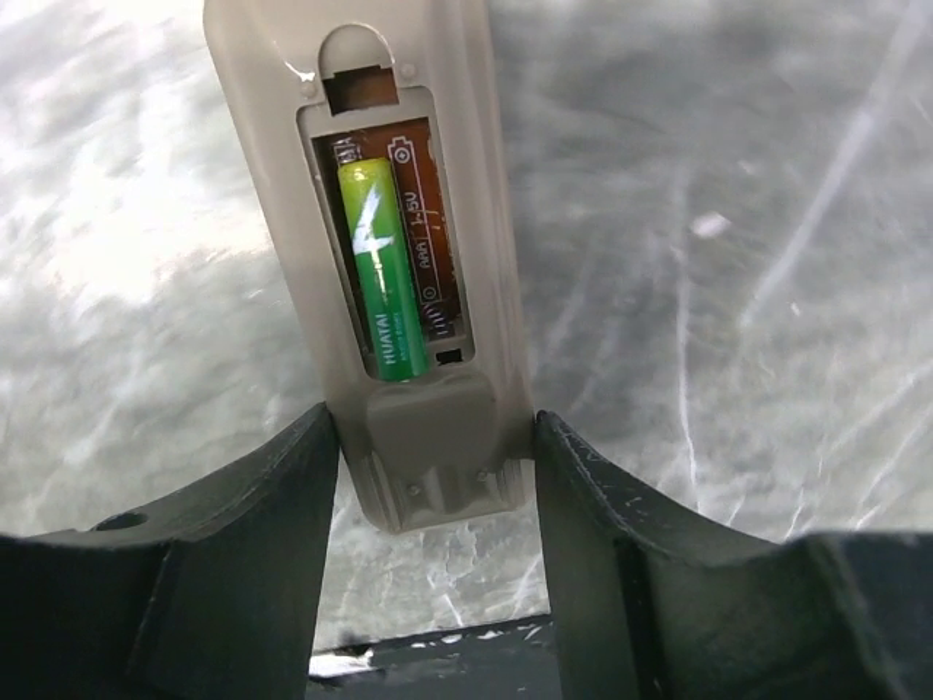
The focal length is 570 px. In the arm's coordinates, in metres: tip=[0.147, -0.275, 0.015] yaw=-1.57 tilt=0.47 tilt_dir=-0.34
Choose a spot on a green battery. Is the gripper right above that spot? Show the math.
Green battery: at (368, 185)
Where the gripper would land: (442, 421)
Gap right in the image ≈ -0.015 m
Gap up in the image ≈ 0.062 m
Image right, in the arm's axes = (cos(yaw), sin(yaw)) = (cos(-1.57), sin(-1.57)) = (0.001, -1.000)
Image up, in the arm's axes = (-sin(yaw), cos(yaw)) = (1.000, 0.001)
Move = gap right × image right + gap up × image up = -0.015 × (0.001, -1.000) + 0.062 × (1.000, 0.001) = (0.062, 0.015) m
Target = tip + move = (0.147, -0.275) + (0.062, 0.015) = (0.209, -0.260) m
Distance to move = √(0.062² + 0.015²) = 0.064 m
Lined up (within 0.02 m)? 0.064 ≥ 0.02, so no
